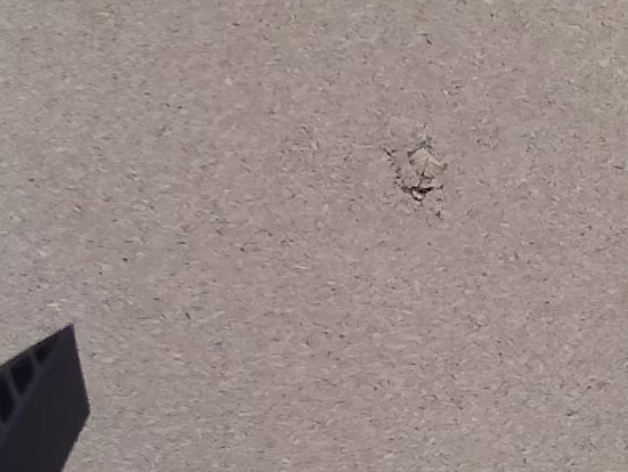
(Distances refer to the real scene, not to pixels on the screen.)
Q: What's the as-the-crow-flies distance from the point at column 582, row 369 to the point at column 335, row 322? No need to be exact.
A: 6 centimeters
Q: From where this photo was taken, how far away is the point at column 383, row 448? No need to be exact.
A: 21 centimeters
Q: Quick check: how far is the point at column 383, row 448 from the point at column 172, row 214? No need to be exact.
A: 8 centimeters
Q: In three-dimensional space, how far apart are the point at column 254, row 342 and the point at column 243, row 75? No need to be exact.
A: 6 centimeters
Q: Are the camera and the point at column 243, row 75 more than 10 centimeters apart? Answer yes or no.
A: yes
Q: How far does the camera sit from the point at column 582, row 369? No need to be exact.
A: 21 centimeters
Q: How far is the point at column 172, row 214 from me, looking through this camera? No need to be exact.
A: 21 centimeters
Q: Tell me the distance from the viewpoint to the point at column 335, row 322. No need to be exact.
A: 21 centimeters
